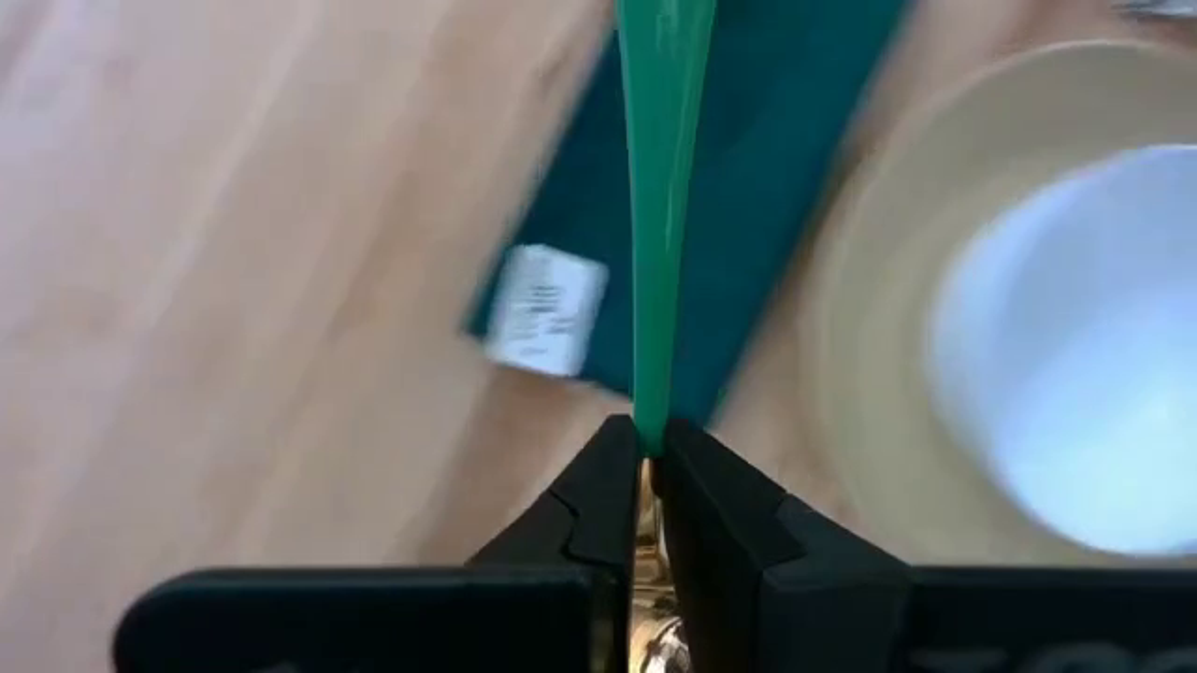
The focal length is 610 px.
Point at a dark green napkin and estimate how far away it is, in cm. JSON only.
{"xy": [795, 47], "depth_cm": 26.2}
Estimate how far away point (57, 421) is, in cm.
25.6
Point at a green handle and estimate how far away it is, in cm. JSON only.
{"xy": [670, 64], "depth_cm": 8.9}
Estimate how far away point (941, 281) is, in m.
0.280
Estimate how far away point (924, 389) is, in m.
0.283
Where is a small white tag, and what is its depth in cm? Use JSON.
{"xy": [550, 281], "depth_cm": 25.6}
